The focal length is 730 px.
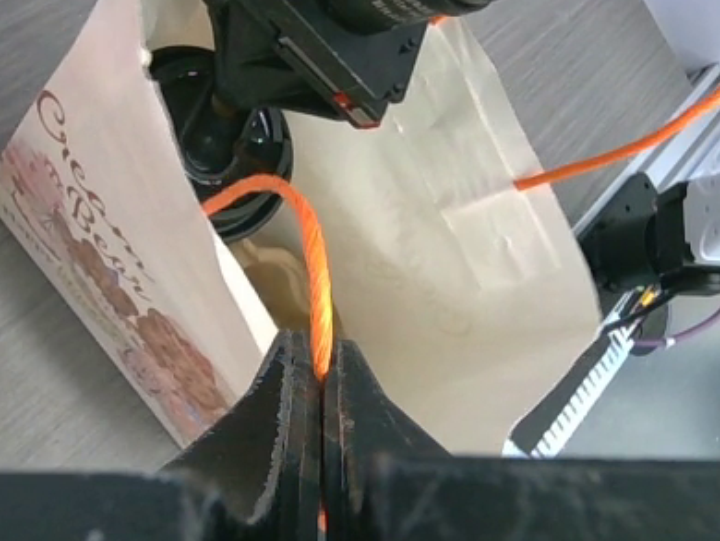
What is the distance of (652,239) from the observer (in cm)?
60.9

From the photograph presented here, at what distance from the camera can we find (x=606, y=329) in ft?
2.190

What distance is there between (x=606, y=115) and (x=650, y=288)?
0.176 metres

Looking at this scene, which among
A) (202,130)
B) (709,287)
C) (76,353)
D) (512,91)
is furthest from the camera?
(512,91)

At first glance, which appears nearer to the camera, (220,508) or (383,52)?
(220,508)

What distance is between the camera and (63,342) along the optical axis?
43.4 centimetres

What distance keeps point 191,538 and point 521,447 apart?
604 mm

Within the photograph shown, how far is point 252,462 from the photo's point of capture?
81 millimetres

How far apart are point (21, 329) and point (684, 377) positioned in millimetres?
605

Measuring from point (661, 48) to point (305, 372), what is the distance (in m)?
0.786

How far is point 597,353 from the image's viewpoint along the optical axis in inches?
26.22

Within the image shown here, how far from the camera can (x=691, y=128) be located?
0.787 meters

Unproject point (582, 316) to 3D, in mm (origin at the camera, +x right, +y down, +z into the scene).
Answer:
(107, 22, 354)

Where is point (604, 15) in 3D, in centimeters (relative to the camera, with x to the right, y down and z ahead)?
(24.9, -26.0, 74.0)

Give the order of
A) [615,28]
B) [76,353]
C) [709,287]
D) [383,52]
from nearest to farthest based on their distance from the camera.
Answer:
[383,52]
[76,353]
[709,287]
[615,28]

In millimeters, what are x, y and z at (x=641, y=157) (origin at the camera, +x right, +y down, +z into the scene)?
(284, -114, 739)

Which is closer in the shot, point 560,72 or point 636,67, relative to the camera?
point 560,72

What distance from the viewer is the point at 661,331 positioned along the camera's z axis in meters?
0.712

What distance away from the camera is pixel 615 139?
28.46 inches

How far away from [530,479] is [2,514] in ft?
0.080

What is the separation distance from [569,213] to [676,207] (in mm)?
120

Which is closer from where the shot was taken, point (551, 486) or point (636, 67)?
point (551, 486)

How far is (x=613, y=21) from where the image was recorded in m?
0.745
